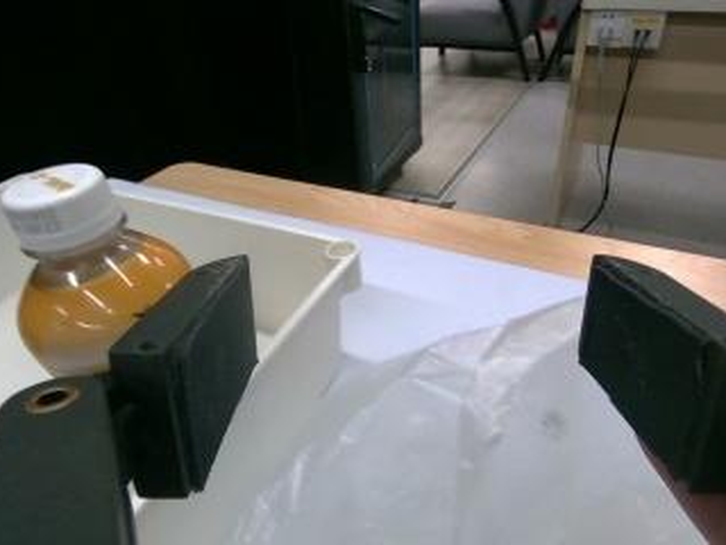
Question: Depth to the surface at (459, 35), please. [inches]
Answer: 114.2 inches or so.

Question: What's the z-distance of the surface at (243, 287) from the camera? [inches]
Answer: Around 3.9 inches.

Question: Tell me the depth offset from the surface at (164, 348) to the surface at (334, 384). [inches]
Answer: by 9.0 inches

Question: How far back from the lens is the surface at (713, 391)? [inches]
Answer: Around 2.6 inches.

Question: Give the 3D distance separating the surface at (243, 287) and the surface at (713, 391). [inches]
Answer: They're about 3.2 inches apart.

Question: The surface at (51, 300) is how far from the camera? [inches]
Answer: The depth is 6.4 inches.

